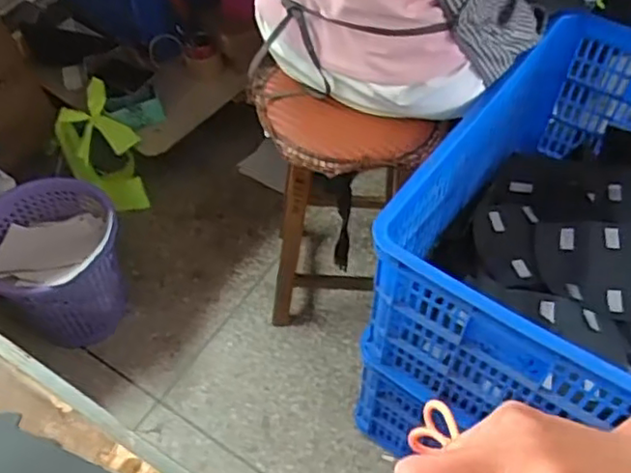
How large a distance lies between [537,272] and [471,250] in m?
0.12

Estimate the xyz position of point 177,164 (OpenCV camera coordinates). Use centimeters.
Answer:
(-37.7, -19.7, 175.0)

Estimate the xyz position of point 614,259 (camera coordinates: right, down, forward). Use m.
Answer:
(0.504, 0.038, 1.114)

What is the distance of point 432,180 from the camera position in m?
0.96

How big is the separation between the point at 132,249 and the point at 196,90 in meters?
0.49

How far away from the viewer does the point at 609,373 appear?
70.2cm

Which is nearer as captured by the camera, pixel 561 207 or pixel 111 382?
pixel 561 207

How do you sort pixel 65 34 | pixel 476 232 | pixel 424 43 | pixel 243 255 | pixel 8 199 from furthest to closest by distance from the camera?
pixel 65 34, pixel 243 255, pixel 8 199, pixel 476 232, pixel 424 43

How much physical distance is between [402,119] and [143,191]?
95.6cm

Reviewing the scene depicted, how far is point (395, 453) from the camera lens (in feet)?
4.18

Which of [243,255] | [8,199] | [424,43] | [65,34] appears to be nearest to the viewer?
[424,43]

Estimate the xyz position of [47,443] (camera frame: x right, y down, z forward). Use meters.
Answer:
(-0.204, 0.158, 0.485)

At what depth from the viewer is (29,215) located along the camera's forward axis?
142.2 cm

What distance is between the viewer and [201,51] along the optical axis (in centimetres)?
184.8

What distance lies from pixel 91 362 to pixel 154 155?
1.872ft

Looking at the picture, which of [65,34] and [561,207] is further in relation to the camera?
[65,34]

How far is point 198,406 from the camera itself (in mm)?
1377

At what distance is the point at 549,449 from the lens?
0.785 feet

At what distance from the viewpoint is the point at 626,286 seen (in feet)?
3.59

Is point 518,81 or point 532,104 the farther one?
point 532,104

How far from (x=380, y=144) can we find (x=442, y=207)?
0.14m

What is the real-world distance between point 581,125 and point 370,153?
0.52 m

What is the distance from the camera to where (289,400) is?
138.5 centimetres
